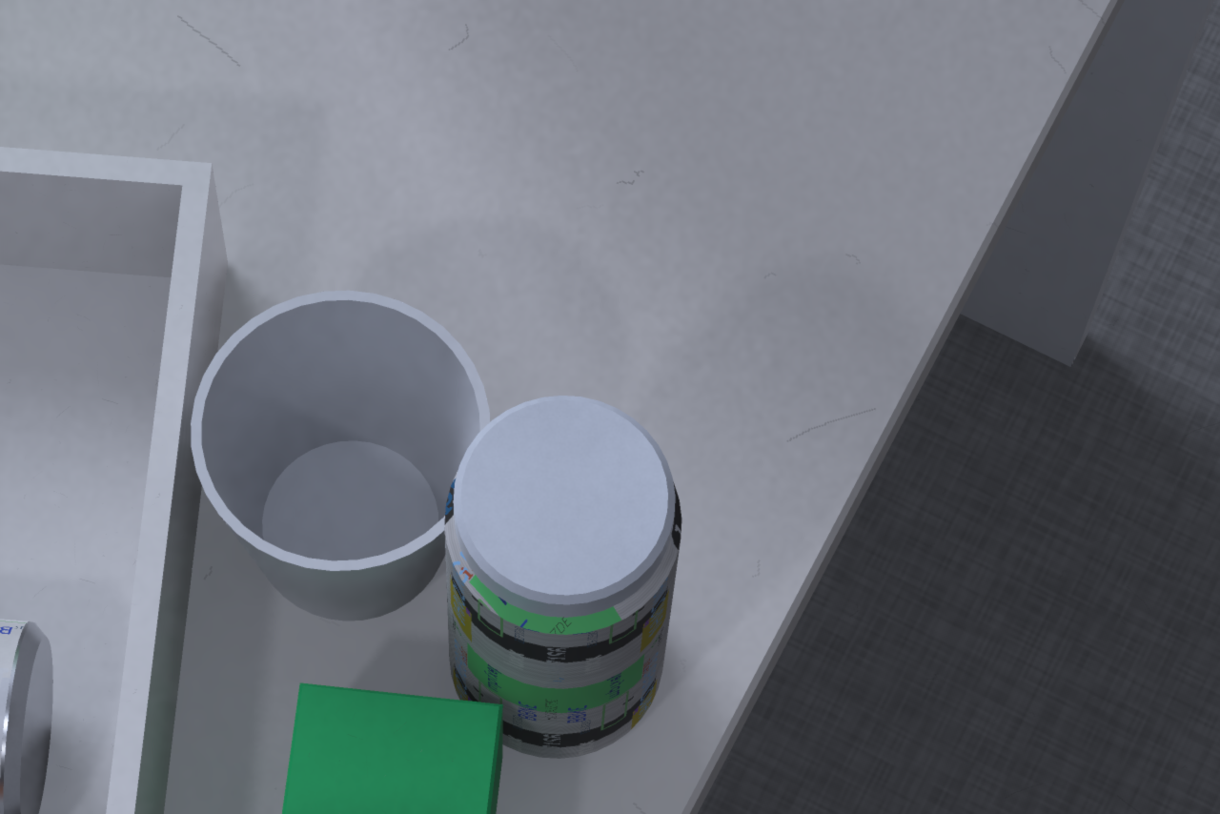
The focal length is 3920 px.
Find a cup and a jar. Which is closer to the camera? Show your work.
Cup: at (338, 447), depth ≈ 120.0 cm
Jar: at (561, 573), depth ≈ 103.6 cm
Comparison: 103.6 < 120.0
Closer to the camera: jar
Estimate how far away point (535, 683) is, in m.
1.097
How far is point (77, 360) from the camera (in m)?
1.209
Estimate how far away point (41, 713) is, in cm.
113.7
